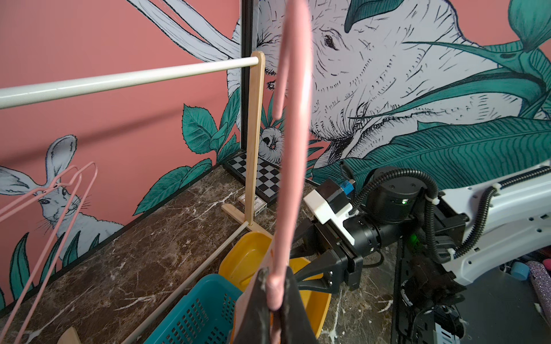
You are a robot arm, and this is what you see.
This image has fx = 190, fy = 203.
[INFO] the spot at (200, 145) camera distance: 30.3 inches
[INFO] excess range of the spot at (218, 293) relative to the spot at (290, 289): 12.4 inches
[INFO] d(the spot at (200, 145), the spot at (441, 119)): 31.4 inches
[INFO] depth reading for the spot at (143, 209): 25.3 inches
[INFO] closer to camera (the spot at (93, 282) vs the spot at (441, 119)): the spot at (93, 282)
[INFO] distance the spot at (218, 293) to the spot at (290, 289): 15.2 inches
